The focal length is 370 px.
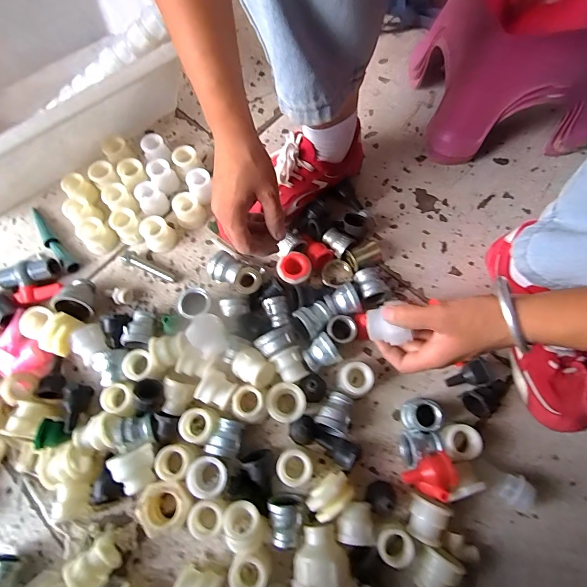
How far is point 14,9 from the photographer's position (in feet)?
1.91

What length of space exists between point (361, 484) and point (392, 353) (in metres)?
0.17

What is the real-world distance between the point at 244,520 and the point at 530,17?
23.08 inches

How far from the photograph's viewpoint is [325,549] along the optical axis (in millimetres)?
362

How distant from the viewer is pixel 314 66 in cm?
29.6

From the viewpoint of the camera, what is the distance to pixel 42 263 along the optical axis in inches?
19.23

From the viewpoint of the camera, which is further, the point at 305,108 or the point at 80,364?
the point at 80,364

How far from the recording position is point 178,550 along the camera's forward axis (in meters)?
0.40

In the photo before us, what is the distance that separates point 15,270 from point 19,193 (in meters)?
0.13

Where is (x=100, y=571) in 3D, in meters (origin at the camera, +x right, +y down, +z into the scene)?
(-0.200, 0.288, 0.379)

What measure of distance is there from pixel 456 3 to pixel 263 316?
477mm

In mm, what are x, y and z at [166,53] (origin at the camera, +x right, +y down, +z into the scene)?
(-171, -322, 490)

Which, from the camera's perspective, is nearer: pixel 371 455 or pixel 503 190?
pixel 371 455

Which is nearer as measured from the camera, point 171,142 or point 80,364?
point 80,364

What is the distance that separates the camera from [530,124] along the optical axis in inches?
22.80

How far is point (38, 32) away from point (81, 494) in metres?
0.72

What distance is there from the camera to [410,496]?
15.91 inches

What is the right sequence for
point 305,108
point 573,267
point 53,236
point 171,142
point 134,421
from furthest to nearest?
point 171,142, point 53,236, point 134,421, point 305,108, point 573,267

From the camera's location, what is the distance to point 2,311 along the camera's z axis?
46.6 cm

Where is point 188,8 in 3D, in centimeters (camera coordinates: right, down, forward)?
(-8.8, -23.9, 30.6)

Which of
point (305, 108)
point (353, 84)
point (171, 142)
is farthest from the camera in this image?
point (171, 142)

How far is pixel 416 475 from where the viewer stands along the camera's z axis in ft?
1.25

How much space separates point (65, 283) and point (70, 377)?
0.13m
